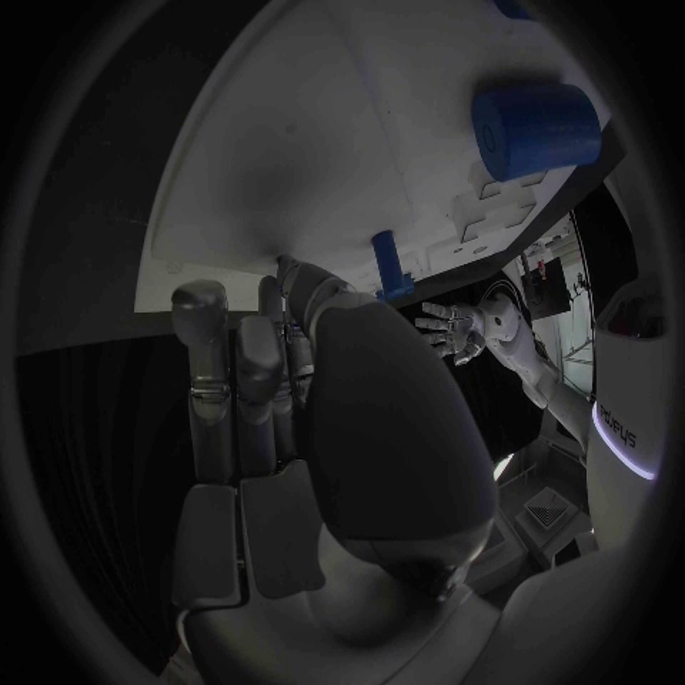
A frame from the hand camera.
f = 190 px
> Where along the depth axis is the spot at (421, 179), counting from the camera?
3.6 in
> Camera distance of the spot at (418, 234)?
6.3 in
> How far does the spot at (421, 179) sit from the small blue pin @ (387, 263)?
2.0 in
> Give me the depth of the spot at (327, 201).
3.3 in
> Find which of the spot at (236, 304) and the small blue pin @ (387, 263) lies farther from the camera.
the spot at (236, 304)
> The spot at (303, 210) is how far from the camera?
3.3 in
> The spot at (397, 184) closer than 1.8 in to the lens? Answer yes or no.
no
